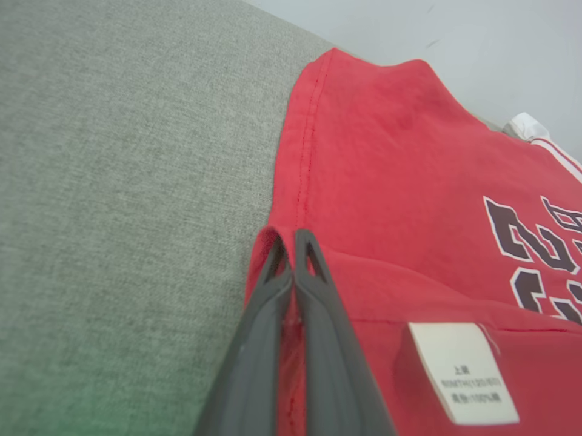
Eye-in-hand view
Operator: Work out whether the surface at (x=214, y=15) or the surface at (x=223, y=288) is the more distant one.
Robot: The surface at (x=214, y=15)
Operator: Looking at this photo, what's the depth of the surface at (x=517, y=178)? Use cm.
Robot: About 22.0 cm
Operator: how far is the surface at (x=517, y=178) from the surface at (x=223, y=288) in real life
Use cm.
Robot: About 23.7 cm
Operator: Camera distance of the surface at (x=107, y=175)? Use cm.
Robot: About 10.4 cm
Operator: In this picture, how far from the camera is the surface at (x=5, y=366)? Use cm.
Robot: About 7.0 cm
